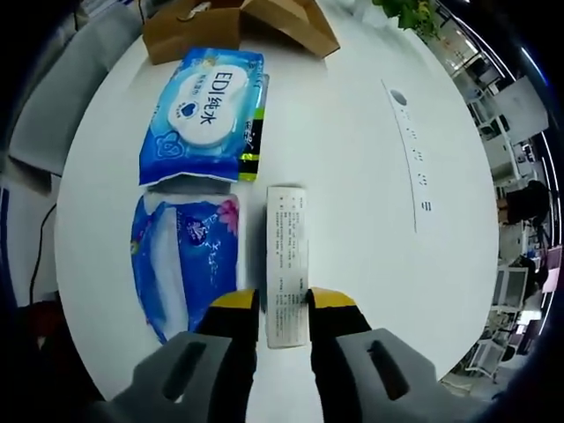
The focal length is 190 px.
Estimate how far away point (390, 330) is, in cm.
18.2
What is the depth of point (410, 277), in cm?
19.9
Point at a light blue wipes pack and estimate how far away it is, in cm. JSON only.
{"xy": [196, 136], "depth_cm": 14.3}
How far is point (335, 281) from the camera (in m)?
0.18
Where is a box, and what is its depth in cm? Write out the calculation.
Position in the image: (286, 235)
Opposite edges: (267, 267), (307, 267)
Span in the image = 307 - 267 = 40 px
Actual span ≈ 2.8 cm
Distance = focal length · actual span / span in the image = 190 · 2.8 / 40 = 13.3 cm
